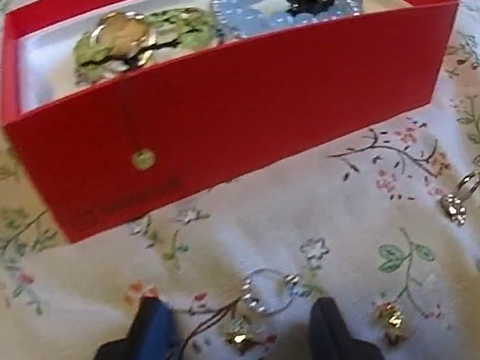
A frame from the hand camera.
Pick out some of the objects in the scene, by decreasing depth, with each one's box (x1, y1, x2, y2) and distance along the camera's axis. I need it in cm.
1. green scrunchie: [73, 7, 219, 83], 15.2 cm
2. silver ring: [240, 268, 300, 316], 12.4 cm
3. gold star earring: [373, 299, 411, 347], 11.8 cm
4. gold star earring: [224, 316, 264, 355], 11.8 cm

